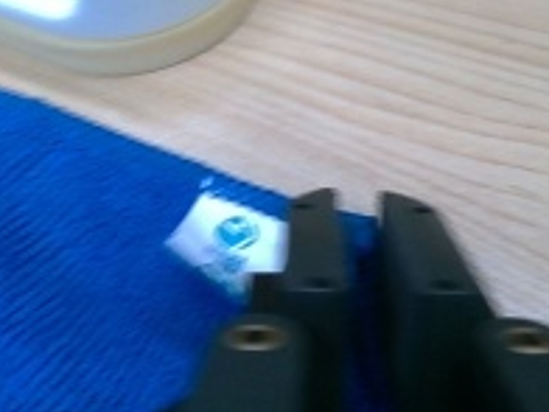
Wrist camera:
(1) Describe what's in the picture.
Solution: A black two-fingered gripper is over the corner of a blue cloth with a white tag, on a light wood-grain surface with part of a round, pale-rimmed object at the top left.
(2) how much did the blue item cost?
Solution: can't tell from a photo
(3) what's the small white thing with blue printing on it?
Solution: a tag or label
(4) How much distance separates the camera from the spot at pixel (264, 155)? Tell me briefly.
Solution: 131 mm or so.
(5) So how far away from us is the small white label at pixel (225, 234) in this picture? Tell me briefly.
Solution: Roughly 116 mm.
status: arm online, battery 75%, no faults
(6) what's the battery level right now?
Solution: The battery is at 75%.
